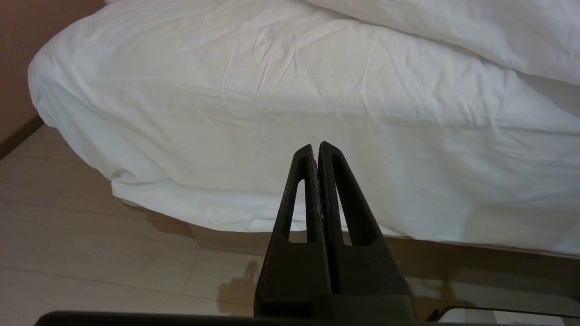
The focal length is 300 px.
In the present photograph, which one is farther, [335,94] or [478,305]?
[478,305]

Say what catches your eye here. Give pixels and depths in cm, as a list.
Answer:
- mattress (272,90): 39.1 cm

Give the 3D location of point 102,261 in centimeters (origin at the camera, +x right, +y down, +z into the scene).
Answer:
(-53.3, 26.3, 82.8)

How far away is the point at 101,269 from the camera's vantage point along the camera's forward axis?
2.674ft

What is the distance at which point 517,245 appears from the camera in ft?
1.54

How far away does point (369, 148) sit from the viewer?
1.341 ft

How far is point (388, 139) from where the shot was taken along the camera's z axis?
0.40 metres

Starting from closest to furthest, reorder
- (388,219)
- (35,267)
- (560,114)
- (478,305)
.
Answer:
(560,114) < (388,219) < (478,305) < (35,267)

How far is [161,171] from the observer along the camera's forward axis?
52.9 cm

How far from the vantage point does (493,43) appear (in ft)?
1.20

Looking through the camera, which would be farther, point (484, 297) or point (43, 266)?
point (43, 266)

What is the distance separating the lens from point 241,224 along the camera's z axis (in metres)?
0.52

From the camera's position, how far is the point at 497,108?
356 millimetres

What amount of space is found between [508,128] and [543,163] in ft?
0.25

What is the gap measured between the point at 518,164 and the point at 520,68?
0.398ft

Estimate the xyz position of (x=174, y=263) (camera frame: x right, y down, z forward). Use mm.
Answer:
(-322, 261, 813)

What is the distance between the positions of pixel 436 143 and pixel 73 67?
54.0 centimetres

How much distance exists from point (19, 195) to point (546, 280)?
5.211 ft
